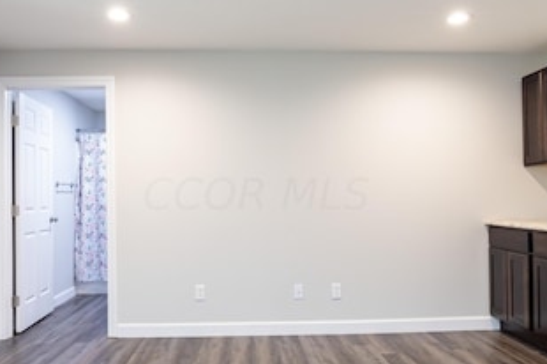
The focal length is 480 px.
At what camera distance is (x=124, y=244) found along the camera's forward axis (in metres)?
4.03

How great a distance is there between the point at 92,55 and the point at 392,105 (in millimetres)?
2634

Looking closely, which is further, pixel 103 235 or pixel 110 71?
pixel 103 235

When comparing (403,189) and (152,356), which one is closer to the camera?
(152,356)

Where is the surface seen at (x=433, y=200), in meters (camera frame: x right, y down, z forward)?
(1.39, 0.17, 4.30)

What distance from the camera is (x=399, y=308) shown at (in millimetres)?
4228

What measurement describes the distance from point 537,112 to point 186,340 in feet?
11.5

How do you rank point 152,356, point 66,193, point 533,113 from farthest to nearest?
1. point 66,193
2. point 533,113
3. point 152,356

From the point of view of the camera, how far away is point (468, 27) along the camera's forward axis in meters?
3.70

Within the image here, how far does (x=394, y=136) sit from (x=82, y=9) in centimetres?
269

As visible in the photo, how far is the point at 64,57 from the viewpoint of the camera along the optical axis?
4104 millimetres

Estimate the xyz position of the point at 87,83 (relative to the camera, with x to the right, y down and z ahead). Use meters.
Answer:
(-1.61, -0.84, 4.11)

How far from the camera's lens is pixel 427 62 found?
4.34 meters

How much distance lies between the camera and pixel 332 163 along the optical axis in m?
4.24

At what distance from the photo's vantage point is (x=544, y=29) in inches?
149

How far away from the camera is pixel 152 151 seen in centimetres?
411

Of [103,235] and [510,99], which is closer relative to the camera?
[510,99]

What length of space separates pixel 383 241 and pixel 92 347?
2.57 m

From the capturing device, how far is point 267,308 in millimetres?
4129

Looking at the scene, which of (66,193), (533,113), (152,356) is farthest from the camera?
(66,193)

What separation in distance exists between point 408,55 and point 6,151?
3575 mm

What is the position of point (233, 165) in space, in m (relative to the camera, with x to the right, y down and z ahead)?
(-0.35, -0.14, 4.17)

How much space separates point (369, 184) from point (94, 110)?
13.6 feet
